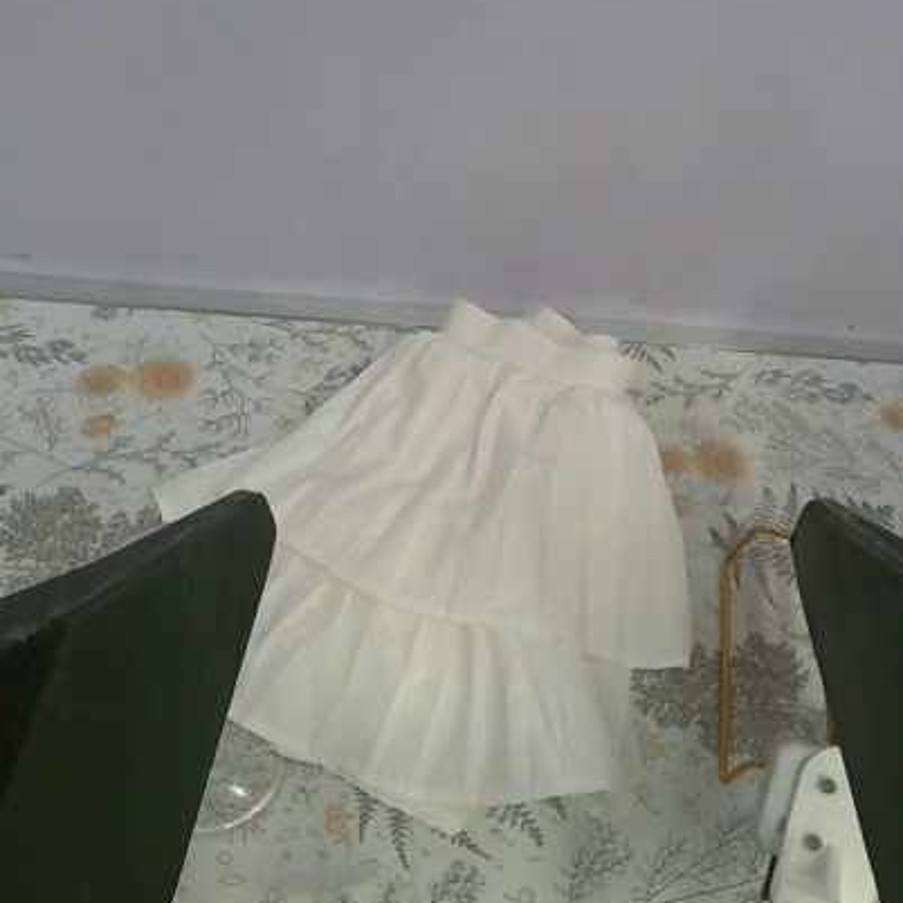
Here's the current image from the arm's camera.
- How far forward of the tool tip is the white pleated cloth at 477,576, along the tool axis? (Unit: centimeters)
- 16.6 cm from the fingertips.
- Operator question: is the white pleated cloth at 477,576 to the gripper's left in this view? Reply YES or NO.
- YES
